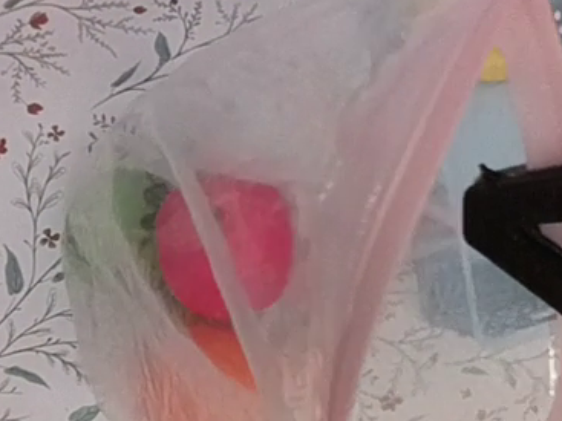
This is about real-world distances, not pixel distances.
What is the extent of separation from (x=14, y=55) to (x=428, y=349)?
0.392m

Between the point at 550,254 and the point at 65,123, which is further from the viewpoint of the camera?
the point at 65,123

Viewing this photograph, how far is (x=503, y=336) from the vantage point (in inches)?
15.86

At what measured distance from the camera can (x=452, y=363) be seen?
0.389 m

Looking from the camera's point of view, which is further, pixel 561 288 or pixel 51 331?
pixel 51 331

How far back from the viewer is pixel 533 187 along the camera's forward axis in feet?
0.335

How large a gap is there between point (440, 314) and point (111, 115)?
0.292m

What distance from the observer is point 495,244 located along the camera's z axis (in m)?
0.115

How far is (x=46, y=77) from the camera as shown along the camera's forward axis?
355mm

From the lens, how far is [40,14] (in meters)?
0.361

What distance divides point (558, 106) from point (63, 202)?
1.061 ft

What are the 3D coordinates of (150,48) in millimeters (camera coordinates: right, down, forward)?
(-98, -124, 376)

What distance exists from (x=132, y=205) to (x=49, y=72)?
0.124 metres

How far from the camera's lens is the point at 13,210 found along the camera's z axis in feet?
1.100

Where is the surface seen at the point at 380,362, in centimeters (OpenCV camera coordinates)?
(7.5, 11.4, 37.7)

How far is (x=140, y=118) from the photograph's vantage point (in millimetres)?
361

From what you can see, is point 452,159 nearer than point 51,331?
No

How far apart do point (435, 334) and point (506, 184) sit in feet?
1.011

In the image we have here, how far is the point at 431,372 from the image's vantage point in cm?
38.4

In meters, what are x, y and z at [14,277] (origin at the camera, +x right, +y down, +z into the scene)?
(-0.185, 0.044, 0.328)

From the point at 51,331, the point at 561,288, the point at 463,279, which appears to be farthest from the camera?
the point at 463,279

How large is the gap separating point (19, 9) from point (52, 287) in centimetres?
21.8

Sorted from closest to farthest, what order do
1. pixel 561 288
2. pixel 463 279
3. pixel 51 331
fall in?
pixel 561 288
pixel 51 331
pixel 463 279
